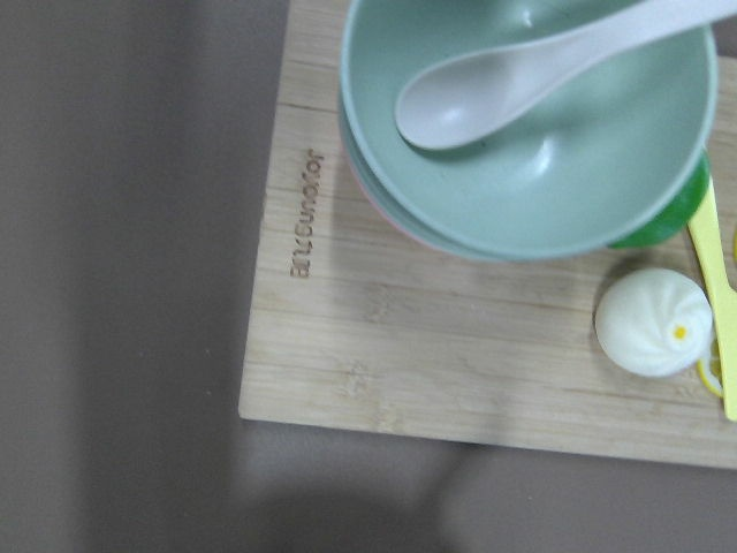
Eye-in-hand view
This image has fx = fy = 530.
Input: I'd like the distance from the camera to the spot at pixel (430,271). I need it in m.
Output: 0.297m.
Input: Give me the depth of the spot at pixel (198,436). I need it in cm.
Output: 31.4cm.
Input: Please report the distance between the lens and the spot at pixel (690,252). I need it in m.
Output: 0.306m.
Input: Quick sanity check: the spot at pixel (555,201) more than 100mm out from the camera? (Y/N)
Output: Y.
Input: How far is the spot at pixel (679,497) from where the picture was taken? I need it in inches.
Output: 13.3in.
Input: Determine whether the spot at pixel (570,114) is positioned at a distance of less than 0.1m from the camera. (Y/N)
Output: N.
